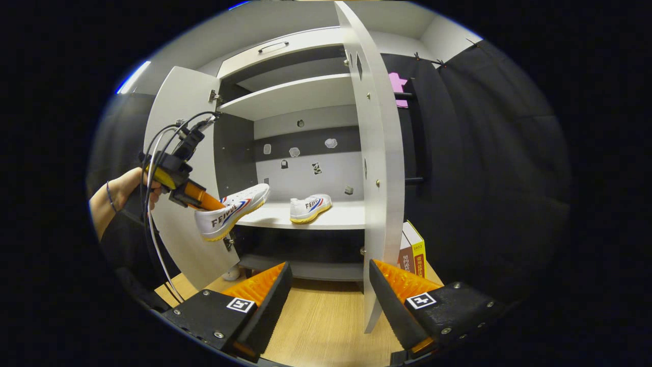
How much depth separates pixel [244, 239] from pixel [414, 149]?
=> 13.7 centimetres
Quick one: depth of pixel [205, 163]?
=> 40.9 centimetres
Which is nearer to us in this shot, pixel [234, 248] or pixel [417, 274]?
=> Pixel [417, 274]
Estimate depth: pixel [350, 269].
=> 43.4 centimetres
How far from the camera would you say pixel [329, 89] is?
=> 44.7 centimetres
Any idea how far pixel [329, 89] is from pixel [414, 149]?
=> 53.4 centimetres
